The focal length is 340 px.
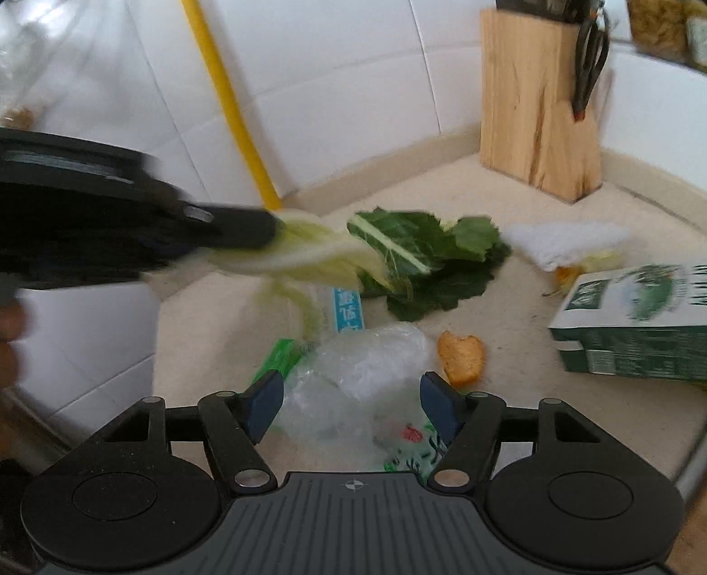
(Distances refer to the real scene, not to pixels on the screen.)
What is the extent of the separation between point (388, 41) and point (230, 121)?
0.720 feet

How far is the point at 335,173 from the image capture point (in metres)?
0.411

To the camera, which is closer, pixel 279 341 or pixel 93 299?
pixel 279 341

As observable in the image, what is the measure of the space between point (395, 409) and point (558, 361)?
110mm

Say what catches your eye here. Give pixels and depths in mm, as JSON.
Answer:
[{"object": "green-and-white carton", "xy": [639, 320], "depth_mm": 117}, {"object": "yellow pipe", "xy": [230, 103], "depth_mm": 305}, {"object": "counter", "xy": [513, 320], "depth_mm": 220}, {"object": "knife block", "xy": [535, 107], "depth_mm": 278}, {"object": "dark green leaf", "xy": [427, 261], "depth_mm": 252}, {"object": "printed green packet", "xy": [413, 447], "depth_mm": 169}]

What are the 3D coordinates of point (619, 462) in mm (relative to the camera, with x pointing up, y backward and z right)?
(-37, -48, 57)

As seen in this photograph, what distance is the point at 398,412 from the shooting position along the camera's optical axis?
0.617ft

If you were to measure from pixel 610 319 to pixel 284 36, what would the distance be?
396mm

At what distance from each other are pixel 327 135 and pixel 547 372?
1.137 ft

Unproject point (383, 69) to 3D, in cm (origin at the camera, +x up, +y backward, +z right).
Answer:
(27.4, -36.0, 3.7)

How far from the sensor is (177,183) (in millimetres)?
338

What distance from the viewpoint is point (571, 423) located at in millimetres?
69

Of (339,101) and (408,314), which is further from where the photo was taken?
(339,101)

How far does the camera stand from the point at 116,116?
26.5 centimetres

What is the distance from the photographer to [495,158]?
0.381 meters

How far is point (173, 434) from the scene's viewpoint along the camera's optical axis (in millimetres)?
77

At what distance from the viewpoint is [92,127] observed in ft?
0.843

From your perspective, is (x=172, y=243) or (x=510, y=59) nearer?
(x=172, y=243)
